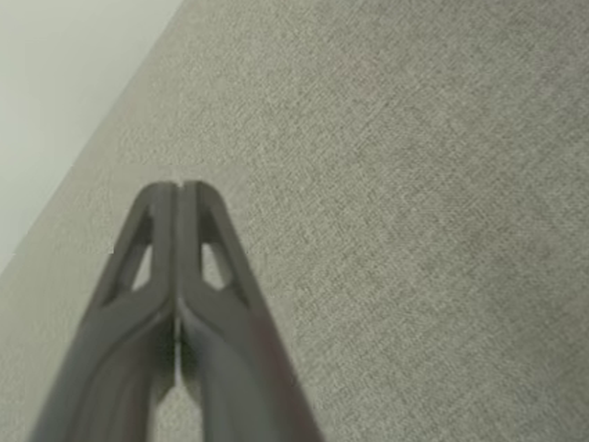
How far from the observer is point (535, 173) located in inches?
6.94

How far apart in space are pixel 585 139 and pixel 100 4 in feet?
1.678

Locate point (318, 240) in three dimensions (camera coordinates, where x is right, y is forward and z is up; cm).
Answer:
(0.7, 22.7, -0.6)

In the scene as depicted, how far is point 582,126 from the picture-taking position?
17.0cm

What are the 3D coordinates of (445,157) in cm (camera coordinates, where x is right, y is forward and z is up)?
(4.2, 19.7, 1.8)

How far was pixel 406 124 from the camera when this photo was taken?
211 millimetres

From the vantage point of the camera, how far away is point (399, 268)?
199 millimetres

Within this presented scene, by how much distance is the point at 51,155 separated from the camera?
686 millimetres

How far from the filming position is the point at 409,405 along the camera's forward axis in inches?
7.36

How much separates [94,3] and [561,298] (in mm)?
525

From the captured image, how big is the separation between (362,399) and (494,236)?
0.058 meters

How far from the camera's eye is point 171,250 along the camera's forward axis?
88 mm

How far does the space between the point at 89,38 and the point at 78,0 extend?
0.129ft

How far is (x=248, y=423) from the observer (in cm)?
6.7

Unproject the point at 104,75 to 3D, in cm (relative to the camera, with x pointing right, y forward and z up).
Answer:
(-18.3, 63.6, 14.0)

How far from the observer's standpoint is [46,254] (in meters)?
0.446

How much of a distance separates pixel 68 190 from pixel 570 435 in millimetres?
381

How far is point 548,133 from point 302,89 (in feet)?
0.351
